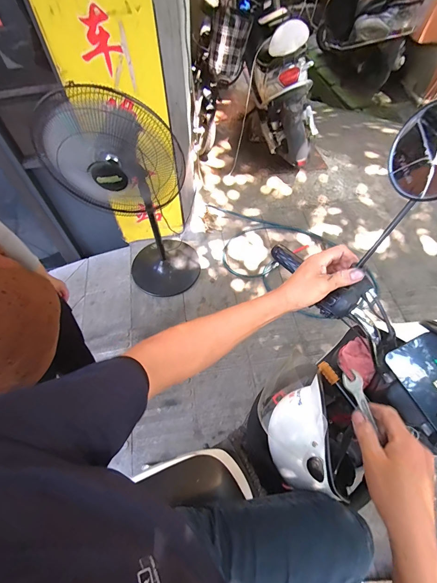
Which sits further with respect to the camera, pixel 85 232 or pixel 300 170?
pixel 300 170

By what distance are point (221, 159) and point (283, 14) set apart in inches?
33.39

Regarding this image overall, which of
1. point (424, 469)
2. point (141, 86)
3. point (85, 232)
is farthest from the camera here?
point (85, 232)

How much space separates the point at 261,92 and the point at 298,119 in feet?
1.189

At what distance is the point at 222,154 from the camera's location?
2081mm

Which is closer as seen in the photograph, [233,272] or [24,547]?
[24,547]

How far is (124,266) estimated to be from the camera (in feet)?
5.575

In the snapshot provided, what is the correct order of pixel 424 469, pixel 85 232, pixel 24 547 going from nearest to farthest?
1. pixel 24 547
2. pixel 424 469
3. pixel 85 232

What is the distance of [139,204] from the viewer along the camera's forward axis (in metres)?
1.499

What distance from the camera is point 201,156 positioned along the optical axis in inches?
80.09

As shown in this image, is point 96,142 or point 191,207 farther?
point 191,207

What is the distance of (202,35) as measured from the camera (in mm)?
2095

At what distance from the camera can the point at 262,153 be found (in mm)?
2156

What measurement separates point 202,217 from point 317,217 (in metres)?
0.762

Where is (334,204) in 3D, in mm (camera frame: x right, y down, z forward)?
(787, -589, 1937)

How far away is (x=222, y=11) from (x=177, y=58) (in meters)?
0.847

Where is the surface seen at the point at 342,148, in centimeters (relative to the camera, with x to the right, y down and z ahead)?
(96.9, -111.3, 222.4)

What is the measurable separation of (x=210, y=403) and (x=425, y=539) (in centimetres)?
111.4

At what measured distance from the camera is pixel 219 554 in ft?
1.468

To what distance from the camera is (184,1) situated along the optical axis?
1.010m

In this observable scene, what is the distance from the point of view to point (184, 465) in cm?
64.1

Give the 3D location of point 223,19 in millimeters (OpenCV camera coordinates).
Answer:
(29, -1472, 1548)

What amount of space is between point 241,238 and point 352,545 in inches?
60.67
